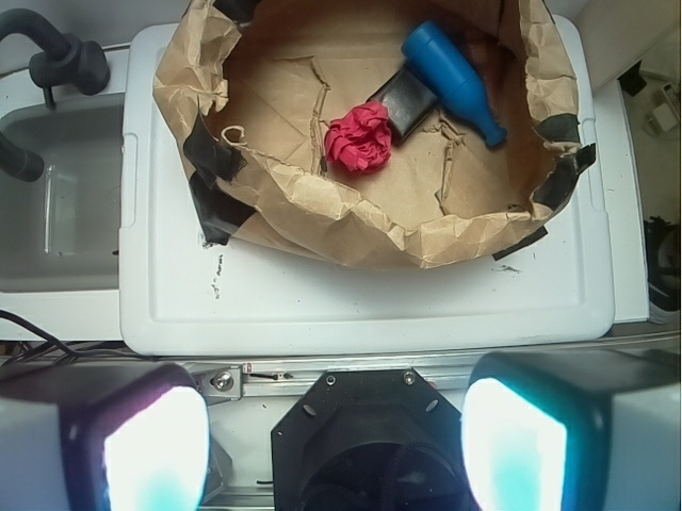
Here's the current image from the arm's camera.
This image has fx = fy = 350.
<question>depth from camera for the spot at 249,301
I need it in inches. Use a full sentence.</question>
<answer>The estimated depth of the spot at 249,301 from the camera is 11.0 in.</answer>
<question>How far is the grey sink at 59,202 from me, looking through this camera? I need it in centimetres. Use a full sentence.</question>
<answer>Measured from the camera, the grey sink at 59,202 is 29.8 cm away.</answer>
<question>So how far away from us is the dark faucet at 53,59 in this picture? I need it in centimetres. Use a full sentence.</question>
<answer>The dark faucet at 53,59 has a depth from the camera of 26.2 cm.</answer>
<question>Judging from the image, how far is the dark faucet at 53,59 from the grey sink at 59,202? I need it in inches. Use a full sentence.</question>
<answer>In the real scene, the dark faucet at 53,59 and the grey sink at 59,202 are separated by 4.7 in, point to point.</answer>
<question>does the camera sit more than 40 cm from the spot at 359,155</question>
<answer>no</answer>
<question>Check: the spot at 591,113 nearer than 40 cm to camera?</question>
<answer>yes</answer>
